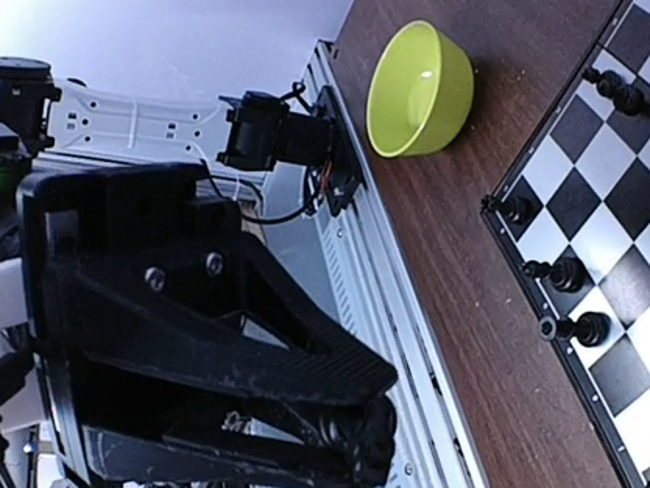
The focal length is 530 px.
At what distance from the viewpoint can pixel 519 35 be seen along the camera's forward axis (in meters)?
0.350

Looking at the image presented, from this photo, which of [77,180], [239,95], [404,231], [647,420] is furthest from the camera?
[239,95]

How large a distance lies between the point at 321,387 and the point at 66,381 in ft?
0.232

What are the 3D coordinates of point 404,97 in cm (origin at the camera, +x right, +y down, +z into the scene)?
(6.9, -12.9, 45.1)

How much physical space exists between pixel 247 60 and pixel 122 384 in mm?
719

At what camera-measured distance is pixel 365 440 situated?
100mm

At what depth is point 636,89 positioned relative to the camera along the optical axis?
0.760 ft

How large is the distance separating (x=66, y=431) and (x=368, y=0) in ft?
2.013

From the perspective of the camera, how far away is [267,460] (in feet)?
0.363

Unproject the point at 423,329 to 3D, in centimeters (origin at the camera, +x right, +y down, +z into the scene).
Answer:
(8.1, 7.1, 42.8)

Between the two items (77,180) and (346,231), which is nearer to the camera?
(77,180)

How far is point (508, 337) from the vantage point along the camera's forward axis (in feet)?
1.084

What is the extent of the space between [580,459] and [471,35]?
0.334 m

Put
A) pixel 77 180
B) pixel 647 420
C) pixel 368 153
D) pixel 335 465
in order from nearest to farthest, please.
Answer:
pixel 335 465, pixel 77 180, pixel 647 420, pixel 368 153

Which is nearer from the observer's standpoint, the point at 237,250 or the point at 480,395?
the point at 237,250

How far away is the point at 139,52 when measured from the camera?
73.2cm

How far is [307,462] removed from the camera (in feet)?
0.359

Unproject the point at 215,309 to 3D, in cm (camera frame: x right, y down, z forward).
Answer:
(-3.0, 1.8, 14.5)

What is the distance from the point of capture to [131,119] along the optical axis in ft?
1.622

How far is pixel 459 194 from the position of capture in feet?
1.318

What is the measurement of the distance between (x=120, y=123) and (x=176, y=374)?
440 mm

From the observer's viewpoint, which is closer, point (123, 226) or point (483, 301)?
point (123, 226)

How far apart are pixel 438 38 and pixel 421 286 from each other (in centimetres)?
20.1
